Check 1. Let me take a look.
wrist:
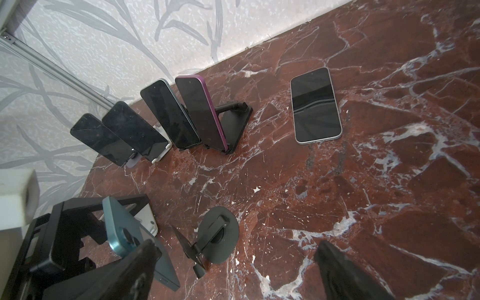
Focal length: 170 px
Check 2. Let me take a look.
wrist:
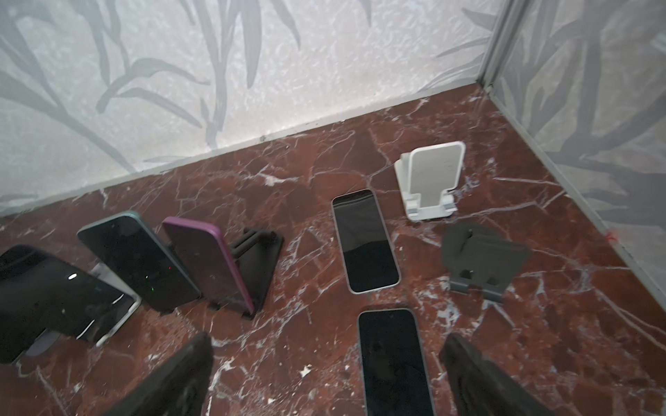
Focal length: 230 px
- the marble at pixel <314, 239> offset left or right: Left 0.5 inches
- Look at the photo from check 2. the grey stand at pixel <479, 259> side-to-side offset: Right 7.0 inches
